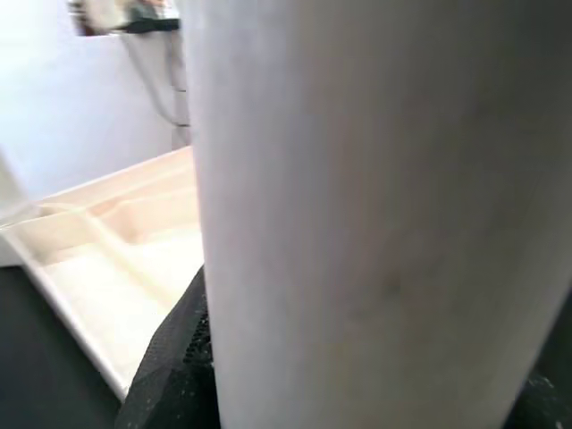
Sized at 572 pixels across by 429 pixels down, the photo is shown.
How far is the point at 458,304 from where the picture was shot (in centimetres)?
5.0

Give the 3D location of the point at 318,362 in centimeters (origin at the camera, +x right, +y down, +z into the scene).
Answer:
(0.5, 2.2, 5.3)

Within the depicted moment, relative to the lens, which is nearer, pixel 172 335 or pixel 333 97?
pixel 333 97

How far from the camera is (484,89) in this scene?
0.039 metres

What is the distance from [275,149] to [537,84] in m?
0.029

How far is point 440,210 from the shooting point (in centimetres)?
4.4

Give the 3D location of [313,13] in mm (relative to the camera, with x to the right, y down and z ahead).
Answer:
(3, -20, 37)

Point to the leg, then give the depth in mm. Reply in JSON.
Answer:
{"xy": [375, 197], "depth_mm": 43}

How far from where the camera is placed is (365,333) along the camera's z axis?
0.050 meters

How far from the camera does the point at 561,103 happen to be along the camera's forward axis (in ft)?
0.132

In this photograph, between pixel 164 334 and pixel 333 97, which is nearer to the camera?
pixel 333 97

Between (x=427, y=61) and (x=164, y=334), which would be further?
(x=164, y=334)

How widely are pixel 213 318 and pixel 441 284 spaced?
35 millimetres

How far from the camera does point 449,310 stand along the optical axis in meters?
0.050

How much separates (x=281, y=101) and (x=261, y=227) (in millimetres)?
16

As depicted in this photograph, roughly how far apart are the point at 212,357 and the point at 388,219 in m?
0.038

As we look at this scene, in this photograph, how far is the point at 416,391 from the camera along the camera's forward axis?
0.180 ft

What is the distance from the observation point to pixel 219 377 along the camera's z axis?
61 mm
